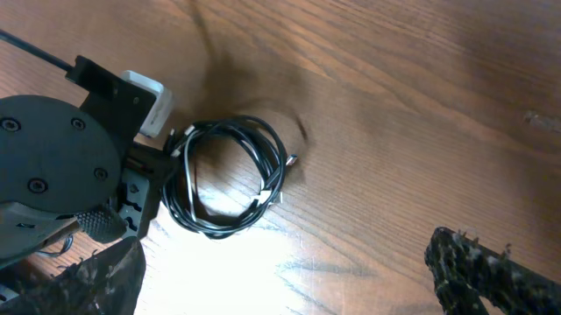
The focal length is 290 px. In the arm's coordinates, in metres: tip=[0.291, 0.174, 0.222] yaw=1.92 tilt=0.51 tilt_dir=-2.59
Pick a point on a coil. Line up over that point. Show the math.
Coil: at (210, 229)
Spot straight below the gripper: (300, 201)
Gap right in the picture: about -0.101 m
Gap up in the picture: about -0.032 m
Picture right, in the arm's axes = (cos(yaw), sin(yaw)) = (cos(1.92), sin(1.92)) = (-0.342, 0.940)
Picture up, in the arm's axes = (-sin(yaw), cos(yaw)) = (-0.940, -0.342)
Move = gap right * picture right + gap up * picture up = -0.101 * (-0.342, 0.940) + (-0.032) * (-0.940, -0.342) = (0.065, -0.084) m
New position = tip + move = (0.291, 0.174) + (0.065, -0.084) = (0.356, 0.090) m
Distance to move = sqrt(0.065^2 + (-0.084)^2) = 0.106 m
Lined up to begin with (within 0.02 m)? 0.106 >= 0.02, so no
